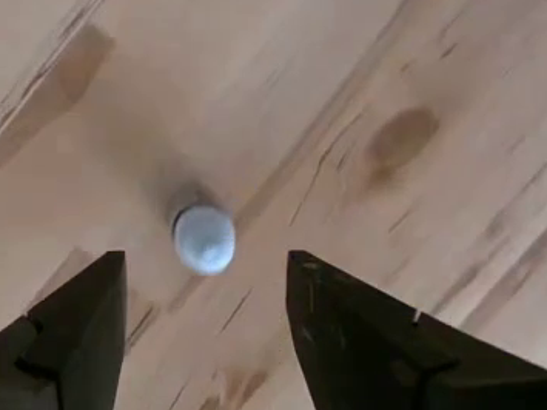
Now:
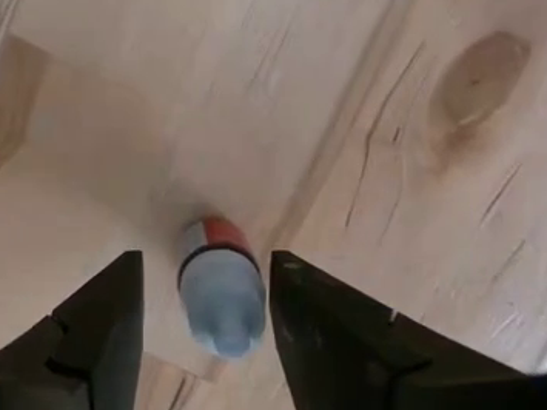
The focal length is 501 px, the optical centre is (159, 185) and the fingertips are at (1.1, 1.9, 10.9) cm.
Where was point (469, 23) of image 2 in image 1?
[403, 97]
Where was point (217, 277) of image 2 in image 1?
[203, 224]
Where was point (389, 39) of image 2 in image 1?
[349, 94]
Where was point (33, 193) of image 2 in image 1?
[72, 144]
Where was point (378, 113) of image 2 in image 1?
[332, 143]
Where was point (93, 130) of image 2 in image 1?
[130, 108]
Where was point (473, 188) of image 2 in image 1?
[384, 212]
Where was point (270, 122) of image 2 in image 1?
[258, 131]
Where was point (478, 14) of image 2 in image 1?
[410, 93]
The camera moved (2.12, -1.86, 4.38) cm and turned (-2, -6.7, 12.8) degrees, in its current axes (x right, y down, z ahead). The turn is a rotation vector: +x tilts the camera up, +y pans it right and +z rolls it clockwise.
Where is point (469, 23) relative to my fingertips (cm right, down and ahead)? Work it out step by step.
Same point in image 1: (403, 97)
Lens distortion: small
Without the rotation = (403, 97) rotated by (2, 6.7, -12.8) degrees = (452, 10)
Disparity in x = 452 − 469 = -17 px
Pixels from centre = 452 − 159 = 293 px
Depth = (focal length × move right − pixels from centre × move ahead) / disparity = (501 × 2.12 − 293 × 4.38) / (-17) = (1062.12 − 1283.34) / (-17) = -221.22 / (-17) = 13.0 cm
Right of the camera = (x − centre x) × depth / focal length = (469 − 159) × 13.0 / 501 = 8.0 cm
Down from the camera = (y − centre y) × depth / focal length = (23 − 185) × 13.0 / 501 = -4.2 cm
From the fingertips = (right, down, depth) − fingertips = (8.0, -4.2, 13.0) − (1.1, 1.9, 10.9) = (6.9, -6.1, 2.1) cm
Would the fingertips close on that exact spot? no
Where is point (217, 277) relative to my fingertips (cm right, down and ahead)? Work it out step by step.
Same point in image 1: (203, 224)
Lens distortion: small
Without the rotation = (203, 224) rotated by (2, 6.7, -12.8) degrees = (268, 190)
Disparity in y = 190 − 277 = -87 px
Pixels from centre = 190 − 185 = 5 px
Depth = (focal length × move down − pixels from centre × move ahead) / disparity = (501 × (-1.86) − 5 × 4.38) / (-87) = (-931.86 − 21.9) / (-87) = -953.76 / (-87) = 11.0 cm
Right of the camera = (x − centre x) × depth / focal length = (217 − 159) × 11.0 / 501 = 1.3 cm
Down from the camera = (y − centre y) × depth / focal length = (277 − 185) × 11.0 / 501 = 2.0 cm
From the fingertips = (right, down, depth) − fingertips = (1.3, 2.0, 11.0) − (1.1, 1.9, 10.9) = (0.2, 0.1, 0.1) cm
Would the fingertips close on that exact spot? yes
